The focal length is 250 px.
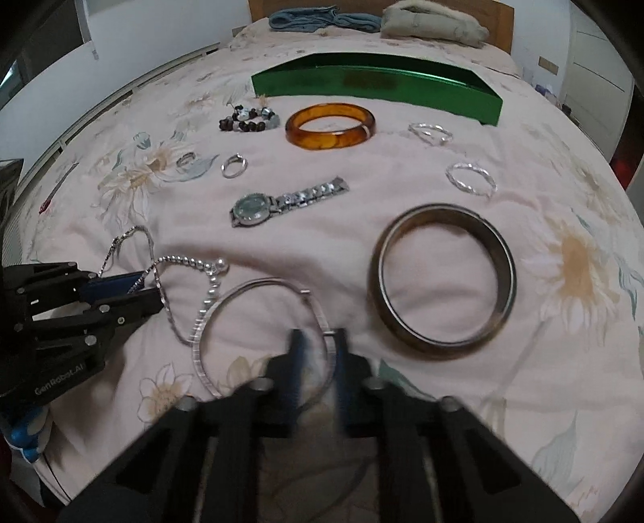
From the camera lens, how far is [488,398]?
2.89 inches

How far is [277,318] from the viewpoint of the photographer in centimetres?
10.5

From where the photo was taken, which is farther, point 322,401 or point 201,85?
point 201,85

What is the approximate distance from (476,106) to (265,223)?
248mm

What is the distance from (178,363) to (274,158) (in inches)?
5.75

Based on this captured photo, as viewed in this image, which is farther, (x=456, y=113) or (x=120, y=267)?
(x=456, y=113)

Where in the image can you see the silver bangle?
[258, 288]

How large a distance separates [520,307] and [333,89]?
0.275 metres

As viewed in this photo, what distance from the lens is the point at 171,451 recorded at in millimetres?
38

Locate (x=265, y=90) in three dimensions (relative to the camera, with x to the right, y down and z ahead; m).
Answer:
(-0.068, -0.230, 0.250)

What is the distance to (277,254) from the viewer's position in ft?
0.386

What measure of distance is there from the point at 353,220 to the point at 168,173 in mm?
170

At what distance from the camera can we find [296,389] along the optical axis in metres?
0.071

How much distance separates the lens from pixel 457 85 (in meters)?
0.169

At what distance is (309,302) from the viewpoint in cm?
10.7

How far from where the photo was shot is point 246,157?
17.1 centimetres

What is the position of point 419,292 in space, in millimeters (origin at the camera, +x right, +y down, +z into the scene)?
(44, 10, 102)

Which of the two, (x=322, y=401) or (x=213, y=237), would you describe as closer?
(x=322, y=401)
